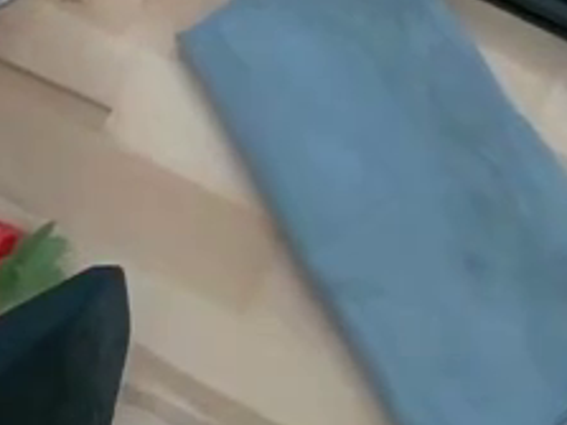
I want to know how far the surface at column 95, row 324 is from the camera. approx. 96 mm
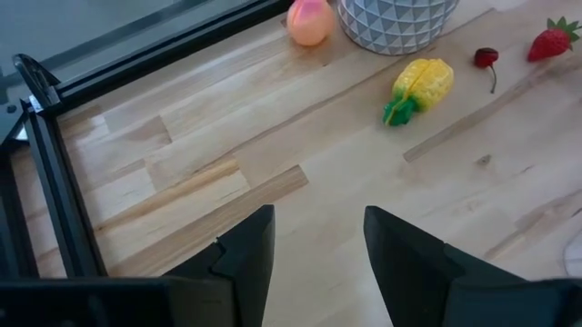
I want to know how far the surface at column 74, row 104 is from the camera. approx. 325 mm
